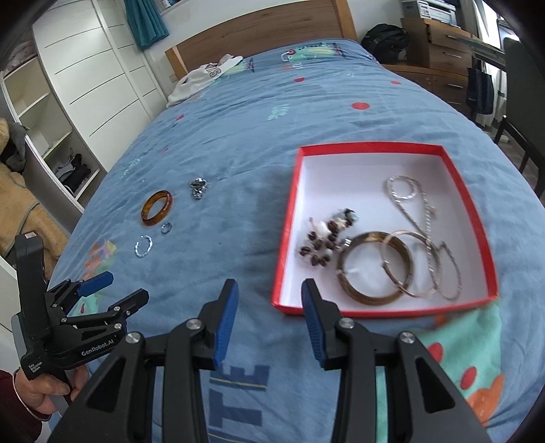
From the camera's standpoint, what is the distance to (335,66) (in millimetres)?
692

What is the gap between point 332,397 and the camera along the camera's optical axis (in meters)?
0.12

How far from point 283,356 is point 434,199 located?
0.24 m

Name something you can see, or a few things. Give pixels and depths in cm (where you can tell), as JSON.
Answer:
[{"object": "small grey ring", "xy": [166, 227]}, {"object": "amber bangle", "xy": [157, 208]}, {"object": "twisted silver ring", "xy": [143, 245]}, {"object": "wooden headboard", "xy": [258, 32]}, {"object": "red box", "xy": [285, 238], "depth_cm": 19.3}]

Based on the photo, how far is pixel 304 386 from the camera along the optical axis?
0.14 m

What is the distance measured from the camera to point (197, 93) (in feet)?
3.54

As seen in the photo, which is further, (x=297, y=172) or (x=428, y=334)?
(x=297, y=172)

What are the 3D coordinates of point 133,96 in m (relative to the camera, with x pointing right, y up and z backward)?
(-1.126, 1.106, -1.202)

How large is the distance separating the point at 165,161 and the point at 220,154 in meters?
0.20

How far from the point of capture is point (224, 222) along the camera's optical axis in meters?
0.27

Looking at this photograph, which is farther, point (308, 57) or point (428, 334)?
point (308, 57)

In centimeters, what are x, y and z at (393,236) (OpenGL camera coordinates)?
(12.4, -0.6, -18.1)

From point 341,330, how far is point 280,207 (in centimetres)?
19.4

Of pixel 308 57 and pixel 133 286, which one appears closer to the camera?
pixel 133 286

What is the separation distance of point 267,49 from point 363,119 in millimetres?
1466

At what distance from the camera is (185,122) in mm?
661

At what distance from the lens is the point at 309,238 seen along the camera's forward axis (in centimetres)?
21.4

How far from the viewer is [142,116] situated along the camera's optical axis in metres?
1.34
